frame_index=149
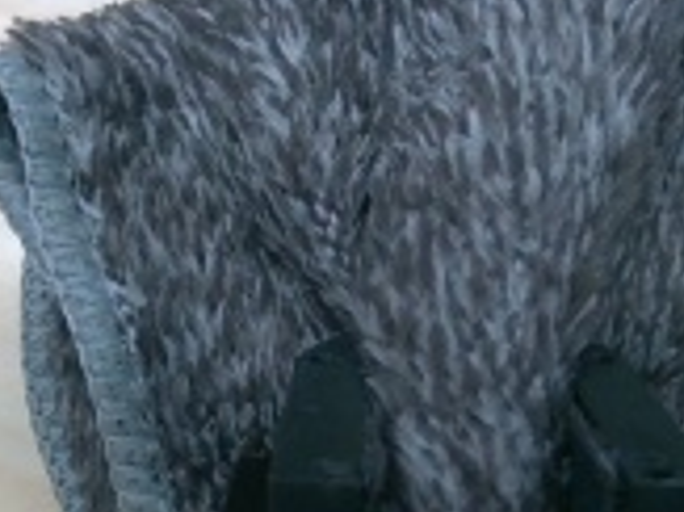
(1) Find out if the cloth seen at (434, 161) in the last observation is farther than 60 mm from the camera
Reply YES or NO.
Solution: YES.
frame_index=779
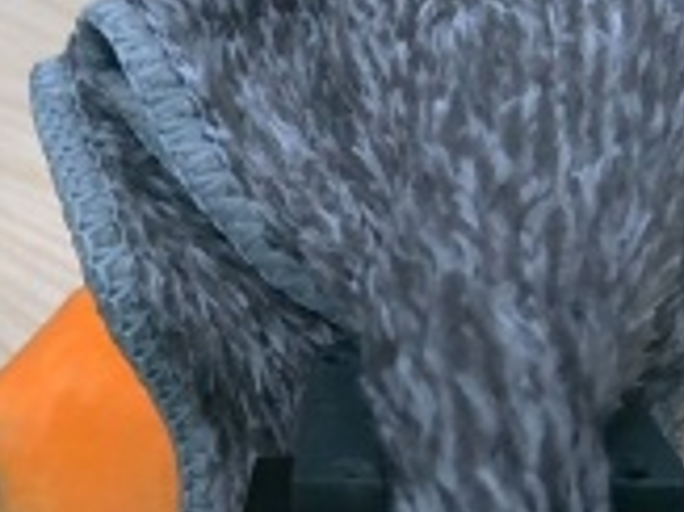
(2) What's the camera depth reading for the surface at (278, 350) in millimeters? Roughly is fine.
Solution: It's 87 mm away.
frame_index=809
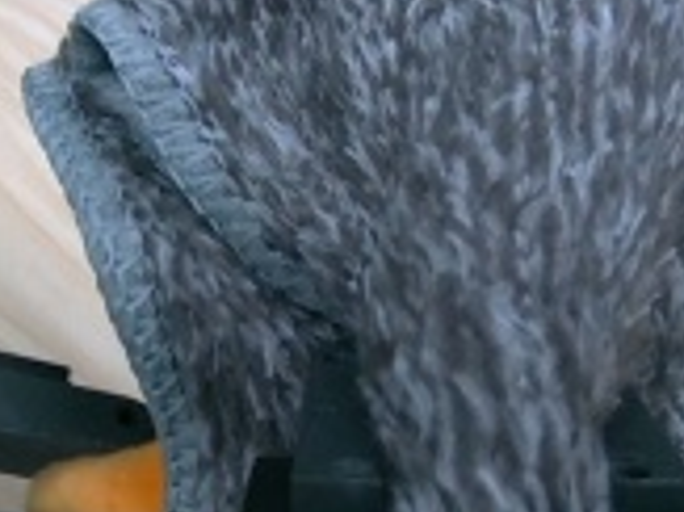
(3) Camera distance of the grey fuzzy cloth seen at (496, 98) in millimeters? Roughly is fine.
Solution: Its depth is about 82 mm.
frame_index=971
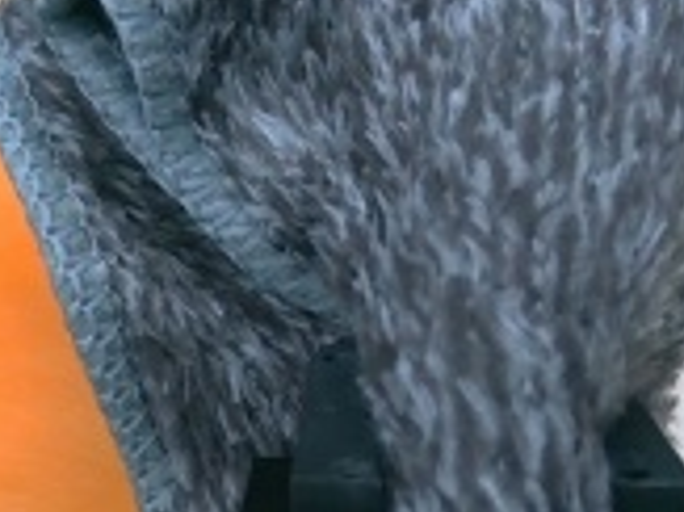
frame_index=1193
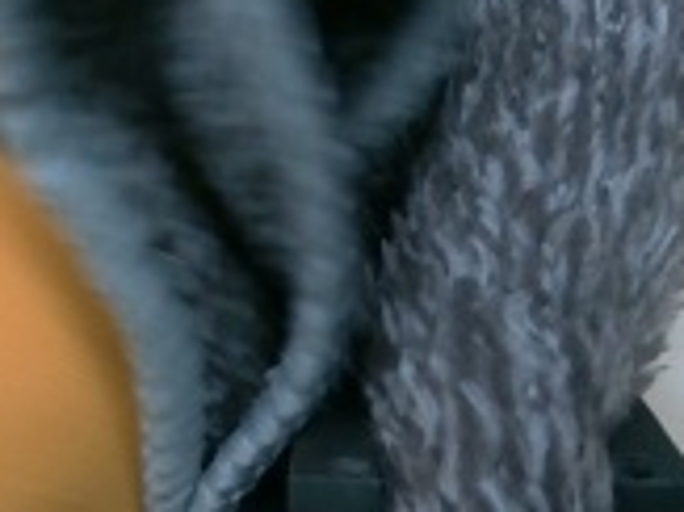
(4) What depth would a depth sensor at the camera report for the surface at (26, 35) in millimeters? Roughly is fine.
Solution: 86 mm, roughly.
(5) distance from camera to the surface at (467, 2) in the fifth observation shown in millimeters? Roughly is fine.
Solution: It's roughly 89 mm from the lens.
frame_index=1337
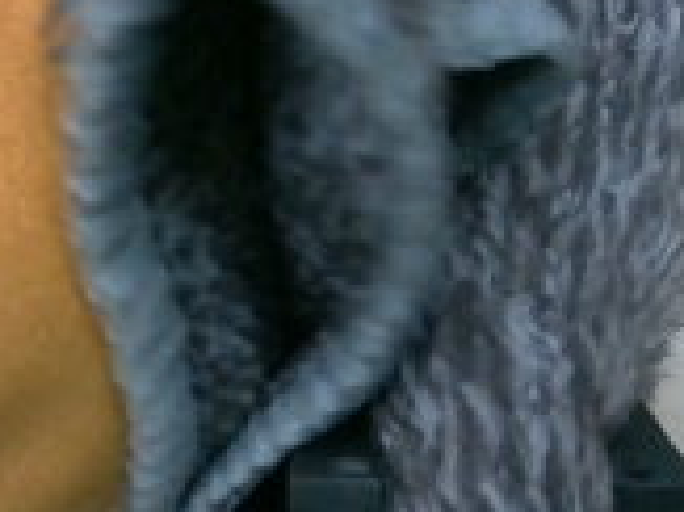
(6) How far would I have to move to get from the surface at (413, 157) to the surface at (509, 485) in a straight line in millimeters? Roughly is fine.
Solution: About 27 mm.
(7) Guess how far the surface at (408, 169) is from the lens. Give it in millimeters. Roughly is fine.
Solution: It's roughly 74 mm from the lens.
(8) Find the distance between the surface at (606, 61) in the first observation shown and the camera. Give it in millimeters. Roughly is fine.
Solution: Depth: 105 mm.
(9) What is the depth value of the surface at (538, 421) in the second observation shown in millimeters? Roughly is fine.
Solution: Maybe 67 mm.
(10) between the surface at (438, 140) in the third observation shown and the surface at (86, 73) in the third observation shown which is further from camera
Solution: That's the surface at (86, 73) in the third observation shown.
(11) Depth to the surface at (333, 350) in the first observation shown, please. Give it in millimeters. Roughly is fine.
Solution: Maybe 100 mm.
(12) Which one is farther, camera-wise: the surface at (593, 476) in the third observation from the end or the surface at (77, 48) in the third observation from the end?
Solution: Farther: the surface at (77, 48) in the third observation from the end
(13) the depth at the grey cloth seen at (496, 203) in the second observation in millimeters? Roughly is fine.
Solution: Somewhere near 77 mm.
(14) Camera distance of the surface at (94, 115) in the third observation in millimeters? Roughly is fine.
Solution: It's 99 mm away.
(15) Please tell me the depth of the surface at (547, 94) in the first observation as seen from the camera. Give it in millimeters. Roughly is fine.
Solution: Maybe 103 mm.
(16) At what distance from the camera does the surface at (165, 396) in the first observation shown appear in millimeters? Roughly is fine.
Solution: Depth: 102 mm.
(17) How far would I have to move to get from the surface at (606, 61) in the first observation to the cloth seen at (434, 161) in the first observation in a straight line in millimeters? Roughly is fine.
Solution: About 24 mm.
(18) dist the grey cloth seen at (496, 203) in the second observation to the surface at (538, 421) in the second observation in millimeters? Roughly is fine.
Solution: Just about 20 mm.
